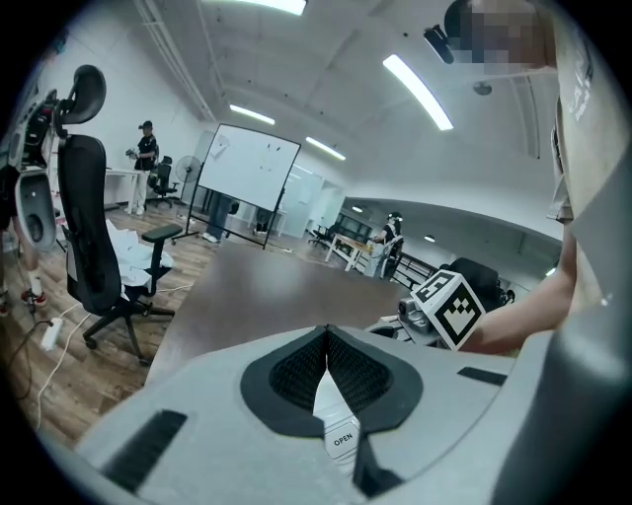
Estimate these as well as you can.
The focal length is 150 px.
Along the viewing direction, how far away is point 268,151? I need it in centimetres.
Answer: 155.7 cm
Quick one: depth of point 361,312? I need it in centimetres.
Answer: 45.8 cm
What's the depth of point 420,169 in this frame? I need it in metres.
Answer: 2.815 m
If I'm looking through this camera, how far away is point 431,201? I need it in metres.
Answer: 2.570 m
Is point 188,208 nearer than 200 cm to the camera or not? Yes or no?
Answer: no
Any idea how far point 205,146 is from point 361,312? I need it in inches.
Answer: 228.7 in
